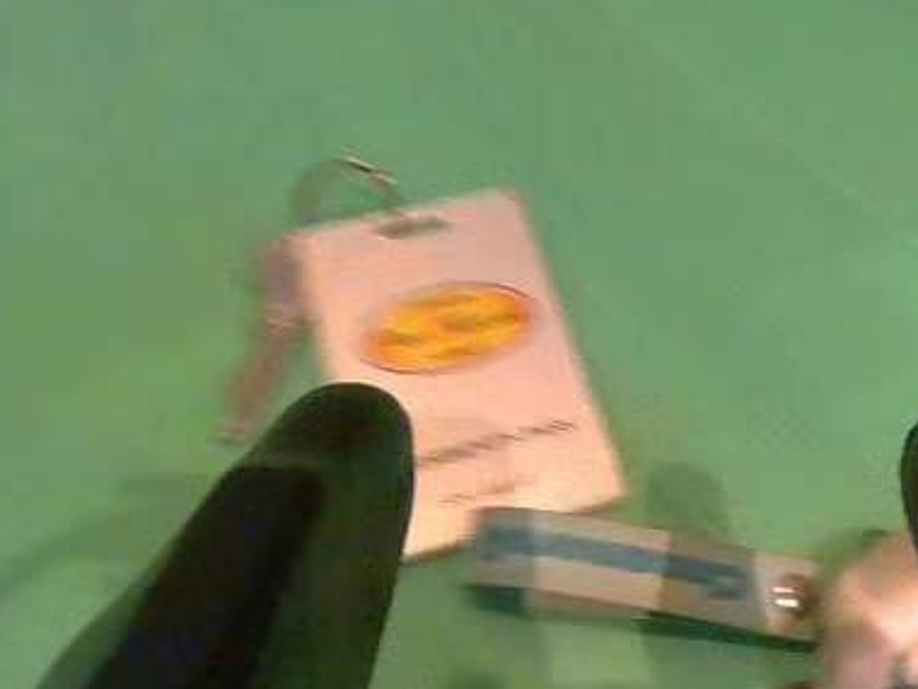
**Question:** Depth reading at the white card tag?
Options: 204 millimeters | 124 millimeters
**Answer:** 204 millimeters

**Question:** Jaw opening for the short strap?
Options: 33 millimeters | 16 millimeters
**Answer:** 16 millimeters

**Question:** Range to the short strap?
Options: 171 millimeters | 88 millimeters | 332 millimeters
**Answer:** 171 millimeters

